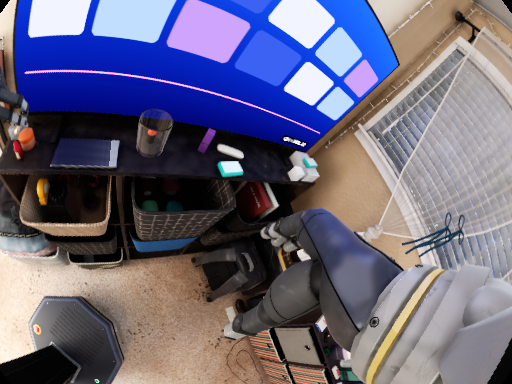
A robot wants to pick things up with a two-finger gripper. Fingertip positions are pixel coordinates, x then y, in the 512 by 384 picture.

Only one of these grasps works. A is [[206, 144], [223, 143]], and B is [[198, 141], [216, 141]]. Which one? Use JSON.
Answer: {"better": "B", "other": "slips"}

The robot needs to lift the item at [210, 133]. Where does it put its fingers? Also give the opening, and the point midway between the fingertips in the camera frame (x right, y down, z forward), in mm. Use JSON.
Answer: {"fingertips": [[197, 137], [216, 142]], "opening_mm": 57, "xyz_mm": [-131, -140, 478]}

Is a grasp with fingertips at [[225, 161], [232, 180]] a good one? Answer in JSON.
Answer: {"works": true}

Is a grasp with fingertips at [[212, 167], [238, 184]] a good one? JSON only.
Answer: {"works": false, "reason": "slips"}

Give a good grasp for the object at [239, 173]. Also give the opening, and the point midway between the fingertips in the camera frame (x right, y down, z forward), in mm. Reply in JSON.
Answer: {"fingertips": [[216, 162], [240, 179]], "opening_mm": 84, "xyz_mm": [-76, -60, 518]}

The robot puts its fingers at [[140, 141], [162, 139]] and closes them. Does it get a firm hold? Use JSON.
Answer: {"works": false, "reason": "finger_hits_object"}

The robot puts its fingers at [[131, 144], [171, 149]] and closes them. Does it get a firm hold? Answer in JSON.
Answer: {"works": false, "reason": "slips"}

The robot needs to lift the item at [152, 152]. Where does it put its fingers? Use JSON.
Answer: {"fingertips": [[134, 133], [170, 140]]}

